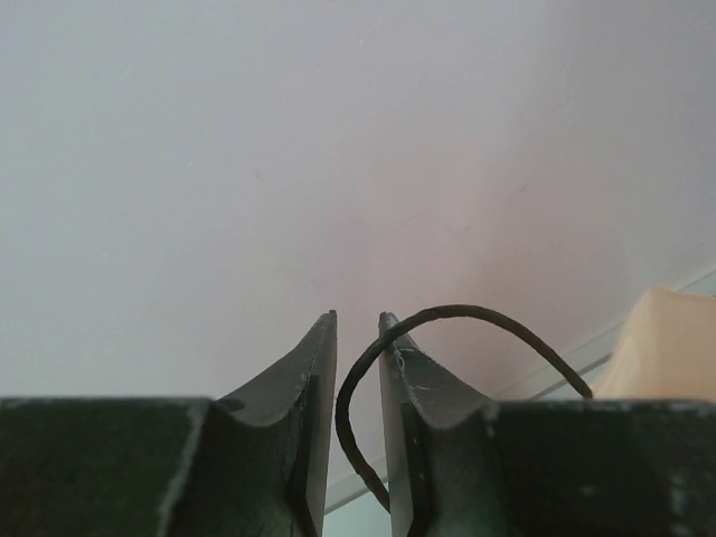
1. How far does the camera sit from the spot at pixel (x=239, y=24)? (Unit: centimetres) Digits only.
21.1
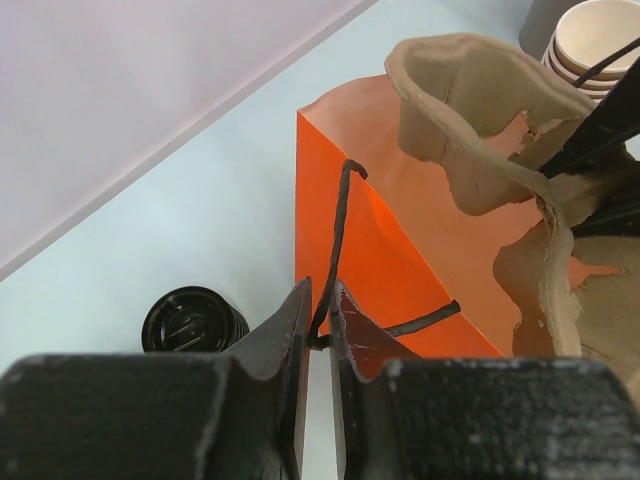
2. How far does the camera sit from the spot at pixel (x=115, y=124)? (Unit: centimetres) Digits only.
51.6
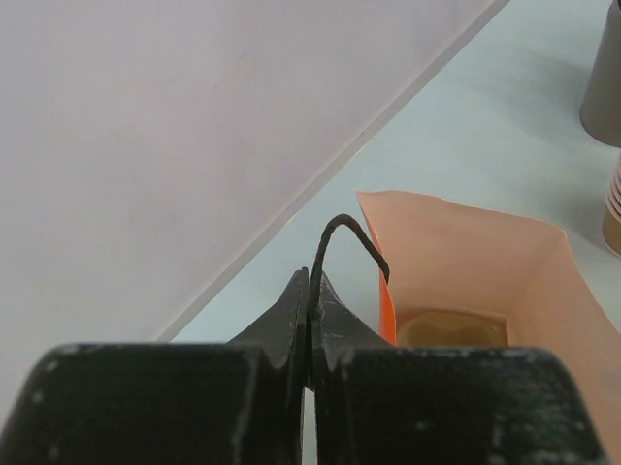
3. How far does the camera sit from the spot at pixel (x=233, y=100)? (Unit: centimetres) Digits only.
44.0
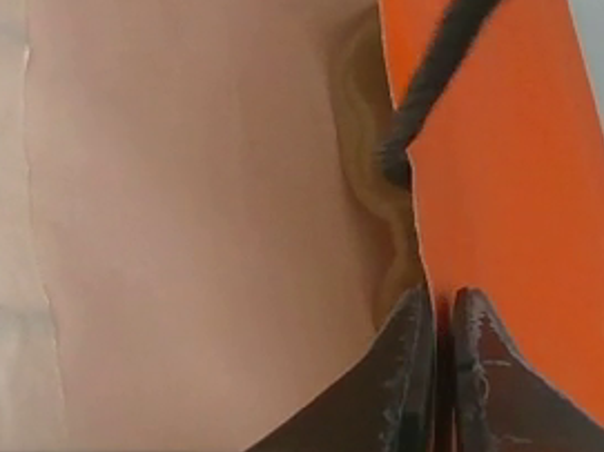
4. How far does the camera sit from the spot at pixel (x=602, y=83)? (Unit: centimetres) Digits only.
39.6
